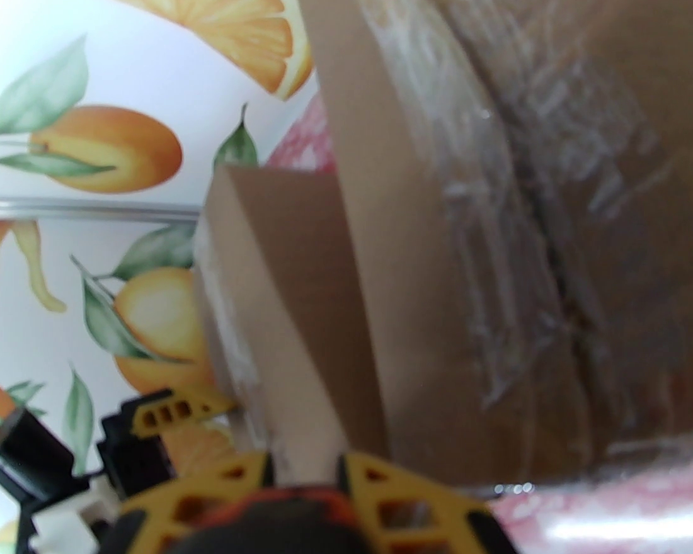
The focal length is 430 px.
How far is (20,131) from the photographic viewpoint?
0.459 m

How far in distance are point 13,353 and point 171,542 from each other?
79.8 cm

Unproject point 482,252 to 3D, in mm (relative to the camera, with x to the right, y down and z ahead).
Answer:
(29, -5, 85)

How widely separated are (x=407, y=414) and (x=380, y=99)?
0.294ft

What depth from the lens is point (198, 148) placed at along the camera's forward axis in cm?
63.5

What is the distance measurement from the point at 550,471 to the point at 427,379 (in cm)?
4.1

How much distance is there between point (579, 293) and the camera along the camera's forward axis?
0.066 m

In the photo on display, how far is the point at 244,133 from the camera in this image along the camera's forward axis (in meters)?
0.615

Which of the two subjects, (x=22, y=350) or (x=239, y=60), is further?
(x=22, y=350)

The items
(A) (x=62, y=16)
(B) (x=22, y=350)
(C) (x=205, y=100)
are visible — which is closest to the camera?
(A) (x=62, y=16)

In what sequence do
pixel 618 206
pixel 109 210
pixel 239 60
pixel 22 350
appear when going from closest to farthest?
pixel 618 206
pixel 239 60
pixel 22 350
pixel 109 210

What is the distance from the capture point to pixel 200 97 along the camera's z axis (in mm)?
513

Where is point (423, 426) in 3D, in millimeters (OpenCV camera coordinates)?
(20, 38, 102)

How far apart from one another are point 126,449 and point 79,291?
1.980 feet

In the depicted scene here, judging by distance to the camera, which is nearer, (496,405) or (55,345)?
(496,405)

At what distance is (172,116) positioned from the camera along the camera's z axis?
53.8 cm

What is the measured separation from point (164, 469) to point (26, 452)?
10.8cm

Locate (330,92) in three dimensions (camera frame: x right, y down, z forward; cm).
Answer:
(-0.5, -6.8, 14.5)

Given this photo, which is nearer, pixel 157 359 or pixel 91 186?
pixel 91 186

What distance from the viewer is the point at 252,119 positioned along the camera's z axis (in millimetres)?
587

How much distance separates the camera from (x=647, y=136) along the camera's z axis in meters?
0.052

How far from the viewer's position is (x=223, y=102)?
1.759ft
